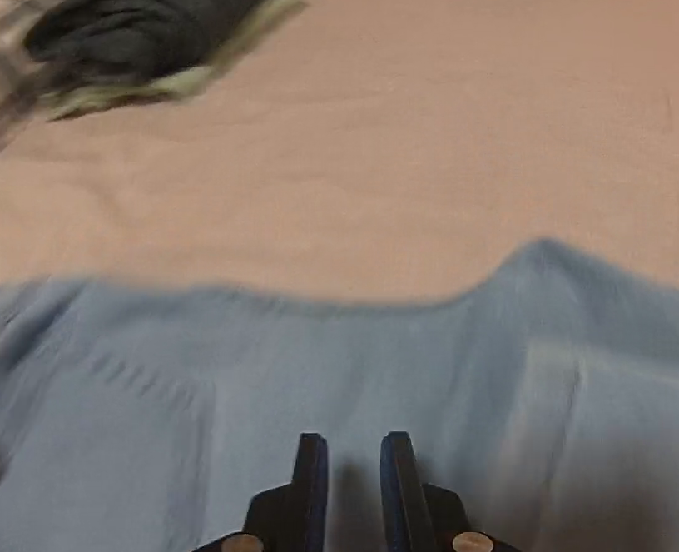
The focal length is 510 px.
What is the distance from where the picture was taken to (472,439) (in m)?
0.136

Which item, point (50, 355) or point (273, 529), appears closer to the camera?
point (273, 529)

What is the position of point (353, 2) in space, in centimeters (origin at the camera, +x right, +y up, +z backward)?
(1.1, 24.8, -42.1)

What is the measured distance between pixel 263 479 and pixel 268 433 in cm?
1.5

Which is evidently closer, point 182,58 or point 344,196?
point 344,196

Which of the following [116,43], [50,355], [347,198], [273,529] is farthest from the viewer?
[116,43]

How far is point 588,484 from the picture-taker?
11.8 centimetres

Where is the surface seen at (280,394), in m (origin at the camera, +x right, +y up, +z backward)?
(-0.019, -0.038, -0.162)

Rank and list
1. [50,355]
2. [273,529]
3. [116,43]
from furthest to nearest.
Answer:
[116,43], [50,355], [273,529]

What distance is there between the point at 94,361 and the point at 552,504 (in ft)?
0.558

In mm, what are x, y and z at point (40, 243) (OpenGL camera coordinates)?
(-205, 25, -310)

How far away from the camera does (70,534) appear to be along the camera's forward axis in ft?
0.452

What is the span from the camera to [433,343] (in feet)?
0.536

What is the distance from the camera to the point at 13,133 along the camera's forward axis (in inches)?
16.34

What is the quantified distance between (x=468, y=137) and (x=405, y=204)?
54mm

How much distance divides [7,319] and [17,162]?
0.874ft

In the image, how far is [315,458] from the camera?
108 millimetres

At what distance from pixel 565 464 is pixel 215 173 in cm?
25.8

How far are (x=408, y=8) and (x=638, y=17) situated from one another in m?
0.182

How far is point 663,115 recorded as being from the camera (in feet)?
0.721

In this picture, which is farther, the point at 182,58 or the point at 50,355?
the point at 182,58

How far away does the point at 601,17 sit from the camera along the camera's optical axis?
28.5 cm

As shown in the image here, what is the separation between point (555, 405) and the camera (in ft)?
0.444
